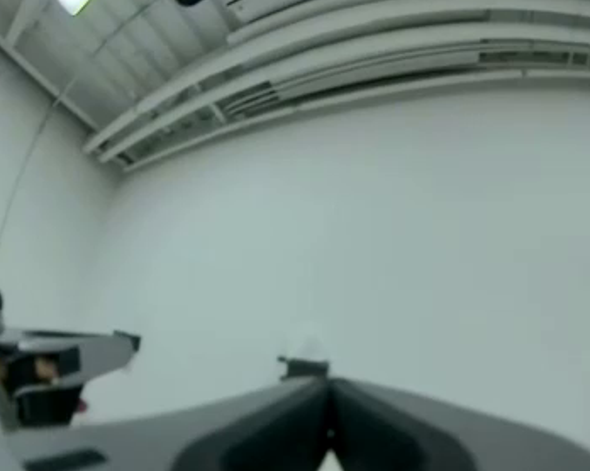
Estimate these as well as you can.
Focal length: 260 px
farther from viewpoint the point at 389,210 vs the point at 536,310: point at 389,210
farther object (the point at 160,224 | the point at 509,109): point at 160,224
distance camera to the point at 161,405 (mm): 1095
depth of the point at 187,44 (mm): 1632
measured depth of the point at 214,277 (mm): 1299
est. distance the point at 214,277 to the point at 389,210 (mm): 915
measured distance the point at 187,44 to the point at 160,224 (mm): 1335
